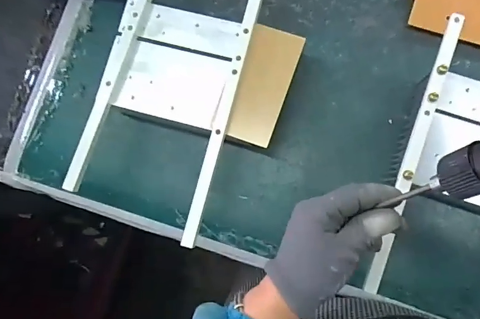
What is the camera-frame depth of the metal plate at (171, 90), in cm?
41.2
